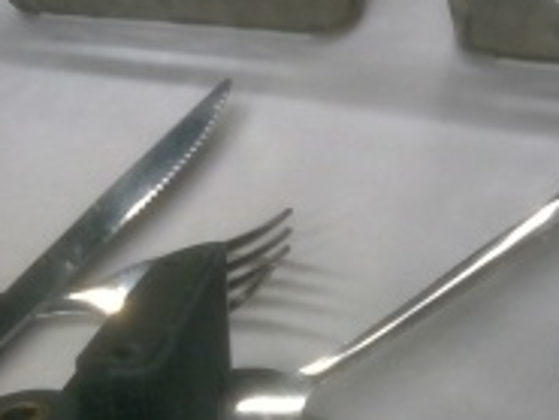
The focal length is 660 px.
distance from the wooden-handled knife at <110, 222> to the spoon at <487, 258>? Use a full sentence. The distance separating the wooden-handled knife at <110, 222> and the spoon at <487, 258> is roughly 10.7 cm.
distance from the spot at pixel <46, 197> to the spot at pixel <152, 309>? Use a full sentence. The distance separating the spot at pixel <46, 197> and the spot at pixel <152, 309> is roughly 15.3 cm.
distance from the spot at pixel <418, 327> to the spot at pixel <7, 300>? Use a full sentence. The distance separating the spot at pixel <418, 327> and the spot at pixel <7, 300> is roughly 11.7 cm.
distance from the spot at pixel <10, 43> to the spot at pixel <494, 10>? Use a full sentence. The distance separating the spot at pixel <10, 43> and the spot at pixel <494, 10> is roughly 18.9 cm.
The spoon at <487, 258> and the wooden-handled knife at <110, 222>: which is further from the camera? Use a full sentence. As for the spoon at <487, 258> and the wooden-handled knife at <110, 222>, the farther away is the wooden-handled knife.
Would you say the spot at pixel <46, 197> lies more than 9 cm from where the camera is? yes
